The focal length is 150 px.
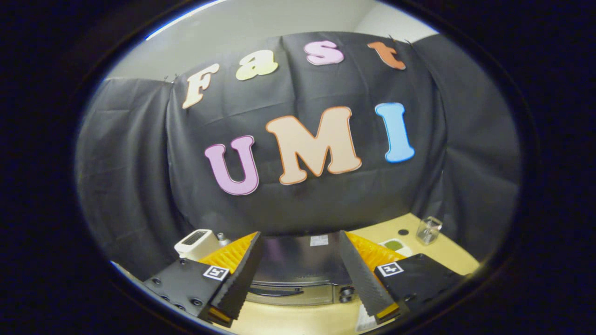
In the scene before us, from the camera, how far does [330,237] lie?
15.17 inches

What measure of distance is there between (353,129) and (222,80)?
2.425 feet

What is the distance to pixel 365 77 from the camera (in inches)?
21.36

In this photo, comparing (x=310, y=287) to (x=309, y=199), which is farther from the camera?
(x=309, y=199)

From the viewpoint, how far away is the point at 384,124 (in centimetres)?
57.9

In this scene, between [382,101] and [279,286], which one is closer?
[279,286]

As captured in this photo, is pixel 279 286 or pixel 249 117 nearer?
pixel 279 286

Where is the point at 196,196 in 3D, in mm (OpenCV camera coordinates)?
(-604, 151, 718)

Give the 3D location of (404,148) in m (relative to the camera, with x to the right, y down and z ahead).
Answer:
(0.485, -0.135, 0.589)

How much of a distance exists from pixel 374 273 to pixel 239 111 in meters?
0.76

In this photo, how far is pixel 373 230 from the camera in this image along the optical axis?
0.61 metres

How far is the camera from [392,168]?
0.61 m

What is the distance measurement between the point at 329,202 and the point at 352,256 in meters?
0.57

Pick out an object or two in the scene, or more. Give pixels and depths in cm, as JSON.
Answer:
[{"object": "toaster oven", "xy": [298, 267], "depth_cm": 28.1}]

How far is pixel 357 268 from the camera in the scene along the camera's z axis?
0.267 feet

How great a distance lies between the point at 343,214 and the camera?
66.3cm

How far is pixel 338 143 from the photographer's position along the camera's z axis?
0.60m

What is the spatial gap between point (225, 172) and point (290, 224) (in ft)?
1.41
